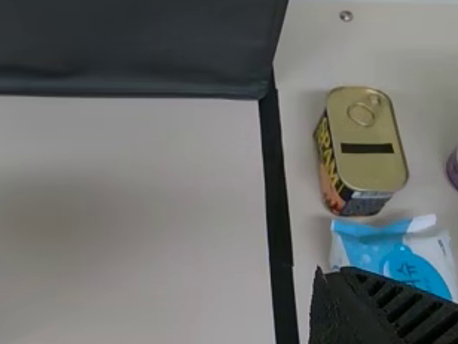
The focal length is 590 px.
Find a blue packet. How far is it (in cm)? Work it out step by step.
Position in the image: (411, 252)
Edges: (330, 258), (452, 258)
Size in pixels = 452 - 330 = 122 px
Physical size ≈ 8.5 cm
Distance from the camera = focal length * physical size / size in pixels = 590 * 8.5 / 122 = 41.1 cm
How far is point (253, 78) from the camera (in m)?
0.527
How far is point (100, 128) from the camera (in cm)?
52.5
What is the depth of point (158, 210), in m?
0.492
